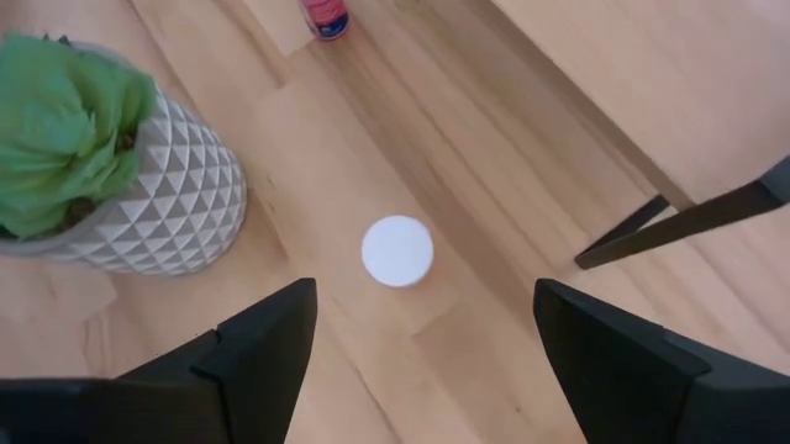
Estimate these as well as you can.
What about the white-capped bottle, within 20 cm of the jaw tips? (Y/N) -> Y
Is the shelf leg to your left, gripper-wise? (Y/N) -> N
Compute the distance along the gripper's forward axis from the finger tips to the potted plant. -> 9.2 cm
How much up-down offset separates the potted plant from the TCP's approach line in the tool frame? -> up 1.1 cm
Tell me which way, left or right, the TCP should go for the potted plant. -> left
